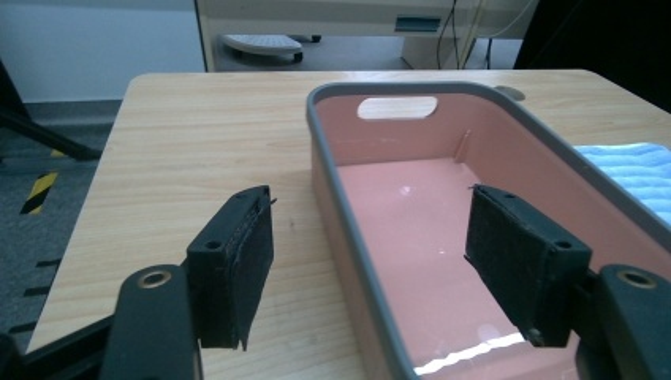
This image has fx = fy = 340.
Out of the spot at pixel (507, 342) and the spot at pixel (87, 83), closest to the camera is the spot at pixel (507, 342).
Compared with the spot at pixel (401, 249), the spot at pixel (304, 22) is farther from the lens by 42.4 in.
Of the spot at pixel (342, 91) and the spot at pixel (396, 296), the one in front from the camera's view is the spot at pixel (396, 296).
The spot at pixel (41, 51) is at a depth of 45.2 in.
